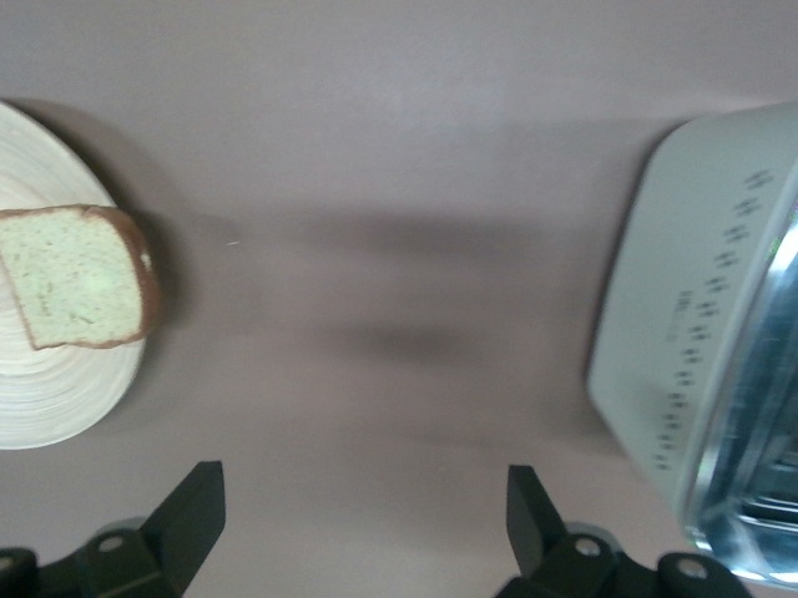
Query: Forward distance along the gripper's pointing direction, fingertips to the plate located at [59, 391]?
A: 117.5 cm B: 25.7 cm C: 55.0 cm D: 251.0 cm
Result: B
Query: For alignment with the plate located at [59, 391], what lateral step should the arm take?
A: right 29.0 cm B: left 29.0 cm
Result: B
Query: In the left-right direction, how far is the bread slice located at [76, 261] from the fingers?
A: right 22.9 cm B: left 22.9 cm
Result: B
Query: Does the robot need to move its hand up or down, as its camera sees things, to point at the bread slice located at [76, 261]?
A: down B: up
Result: B
Query: The bread slice located at [76, 261] — how far ahead of the fingertips along the approach axis?
A: 11.1 cm B: 20.3 cm
Result: B
